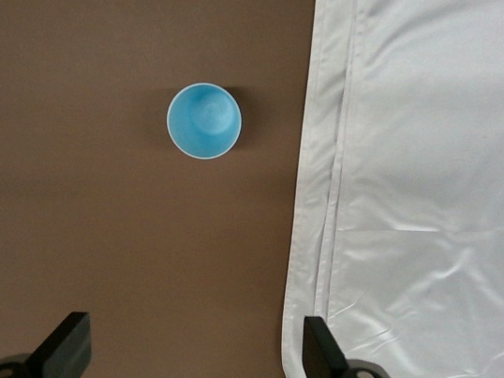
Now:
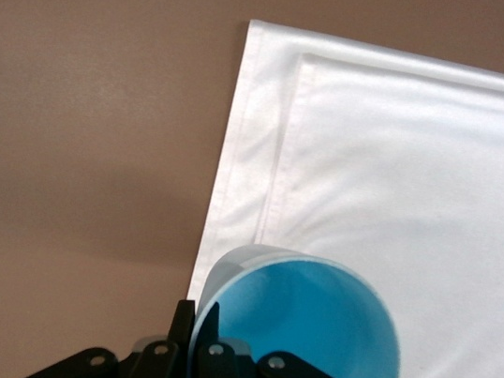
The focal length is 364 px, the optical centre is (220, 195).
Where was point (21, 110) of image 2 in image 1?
[173, 0]
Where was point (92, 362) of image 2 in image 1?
on the gripper
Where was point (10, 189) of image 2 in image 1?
[173, 59]
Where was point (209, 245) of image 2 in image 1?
[314, 71]
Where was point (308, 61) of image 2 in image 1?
out of view
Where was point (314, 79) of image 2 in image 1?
out of view
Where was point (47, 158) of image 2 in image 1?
[195, 32]
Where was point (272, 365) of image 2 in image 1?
on the gripper
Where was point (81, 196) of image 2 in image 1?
[221, 54]
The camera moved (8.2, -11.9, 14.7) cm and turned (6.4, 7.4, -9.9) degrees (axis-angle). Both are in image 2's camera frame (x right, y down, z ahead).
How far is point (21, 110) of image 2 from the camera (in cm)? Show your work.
In image 1: (173, 0)
Lens distortion: small
Corrected for the turn = (173, 0) rotated by (-6.4, -7.4, 9.9) degrees = (158, 38)
Parallax in x = 158 - 21 = 137 px
Pixels from centre = 158 - 220 = -62 px
Depth = (focal length * move right - pixels from centre * move ahead) / parallax = (364 * 8.2 - (-62) * 14.7) / 137 = (2984.8 - (-911.4)) / 137 = 3896.2 / 137 = 28.4 cm
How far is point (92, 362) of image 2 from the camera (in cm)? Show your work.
In image 1: it moves with the camera, so can't triangulate
Depth ≈ 10.8 cm
